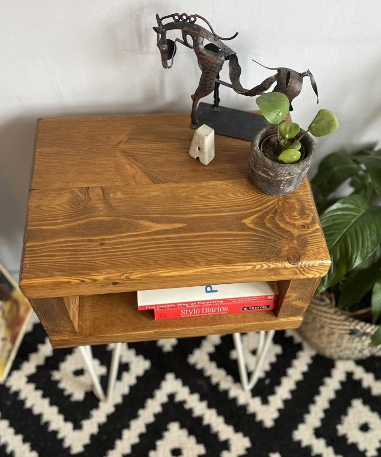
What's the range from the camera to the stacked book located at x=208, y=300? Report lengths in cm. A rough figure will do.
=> 100 cm.
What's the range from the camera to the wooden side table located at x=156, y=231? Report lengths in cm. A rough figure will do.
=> 92 cm.
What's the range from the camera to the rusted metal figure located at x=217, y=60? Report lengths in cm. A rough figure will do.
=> 92 cm.
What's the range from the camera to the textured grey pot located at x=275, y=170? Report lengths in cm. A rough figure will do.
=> 91 cm.
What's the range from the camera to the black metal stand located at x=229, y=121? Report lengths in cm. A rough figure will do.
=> 104 cm.
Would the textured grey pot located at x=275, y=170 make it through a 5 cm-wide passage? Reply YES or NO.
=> NO
